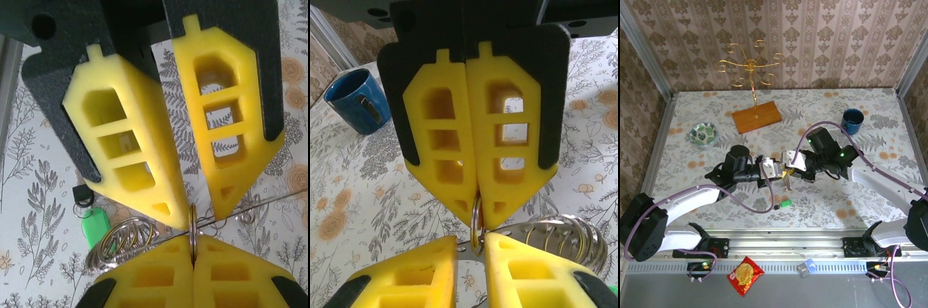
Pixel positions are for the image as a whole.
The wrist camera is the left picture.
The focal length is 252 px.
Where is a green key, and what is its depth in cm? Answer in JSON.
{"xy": [94, 227], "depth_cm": 22.6}
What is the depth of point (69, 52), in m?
0.064
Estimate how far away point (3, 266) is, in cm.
21.2
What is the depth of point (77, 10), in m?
0.061
